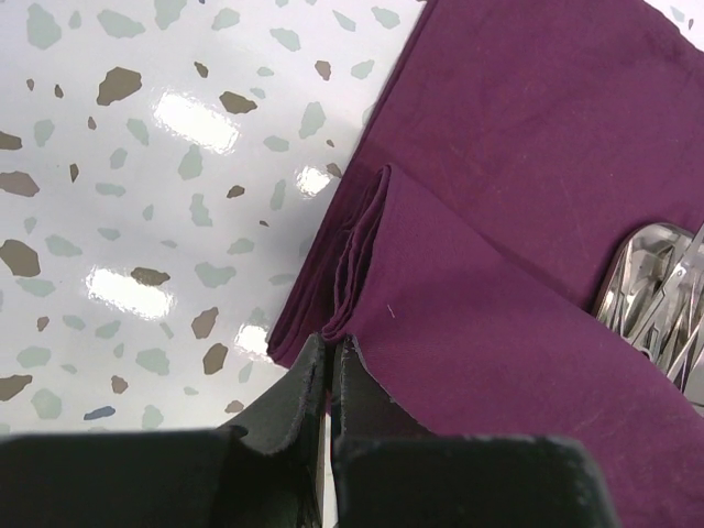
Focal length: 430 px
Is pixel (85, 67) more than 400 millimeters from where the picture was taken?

Nope.

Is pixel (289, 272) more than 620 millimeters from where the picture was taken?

Nope.

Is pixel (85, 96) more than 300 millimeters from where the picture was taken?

Nope.

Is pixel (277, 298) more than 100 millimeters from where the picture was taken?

Yep.

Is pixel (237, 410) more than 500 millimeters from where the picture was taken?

Nope.

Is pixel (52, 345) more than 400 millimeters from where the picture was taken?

Nope.

